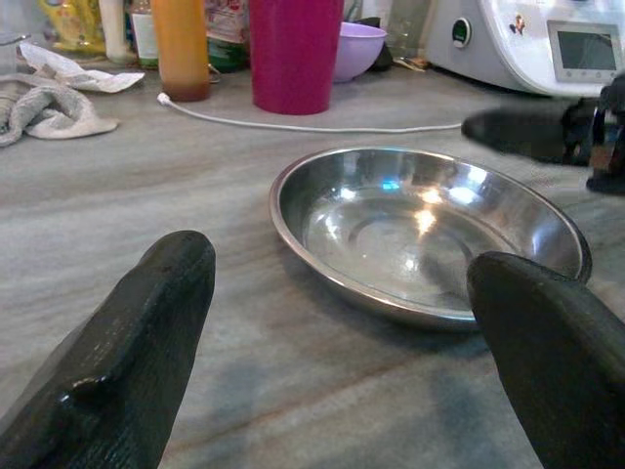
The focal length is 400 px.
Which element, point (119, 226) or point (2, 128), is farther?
point (2, 128)

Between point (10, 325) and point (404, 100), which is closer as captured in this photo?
point (10, 325)

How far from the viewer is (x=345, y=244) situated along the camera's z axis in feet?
0.695

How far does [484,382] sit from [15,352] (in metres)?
0.171

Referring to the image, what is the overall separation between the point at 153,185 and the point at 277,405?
0.176 m

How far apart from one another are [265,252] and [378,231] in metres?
0.066

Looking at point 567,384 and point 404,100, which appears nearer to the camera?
point 567,384

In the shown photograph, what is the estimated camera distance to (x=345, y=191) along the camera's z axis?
0.817ft

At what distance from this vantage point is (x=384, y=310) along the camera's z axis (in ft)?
0.488

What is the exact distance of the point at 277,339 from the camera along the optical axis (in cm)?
15.5

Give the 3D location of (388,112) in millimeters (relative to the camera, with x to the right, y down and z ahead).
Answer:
(77, -131, 428)

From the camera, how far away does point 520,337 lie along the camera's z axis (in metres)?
0.079

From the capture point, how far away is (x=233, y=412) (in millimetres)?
129

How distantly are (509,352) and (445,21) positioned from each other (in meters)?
0.647

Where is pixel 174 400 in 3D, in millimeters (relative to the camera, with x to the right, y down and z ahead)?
(-28, 32, 77)

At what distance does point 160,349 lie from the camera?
0.222 feet

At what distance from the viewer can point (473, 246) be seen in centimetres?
21.8
